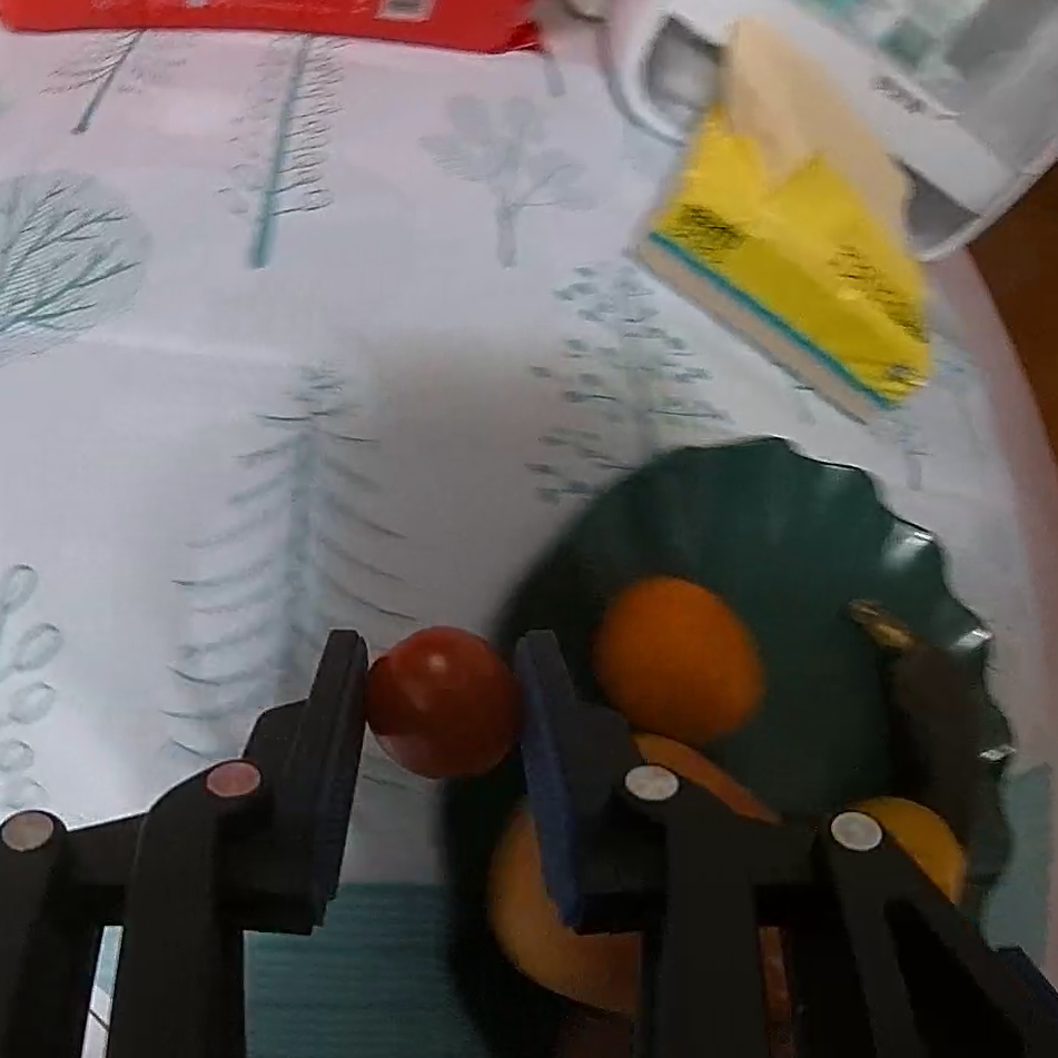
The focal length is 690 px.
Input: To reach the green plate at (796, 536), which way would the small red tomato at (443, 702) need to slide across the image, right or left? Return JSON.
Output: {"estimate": "right"}
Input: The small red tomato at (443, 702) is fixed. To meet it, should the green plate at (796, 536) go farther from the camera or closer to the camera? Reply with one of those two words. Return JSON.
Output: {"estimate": "closer"}
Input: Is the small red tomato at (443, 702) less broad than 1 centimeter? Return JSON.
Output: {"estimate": false}
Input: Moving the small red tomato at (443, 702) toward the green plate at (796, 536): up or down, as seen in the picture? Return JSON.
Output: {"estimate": "up"}
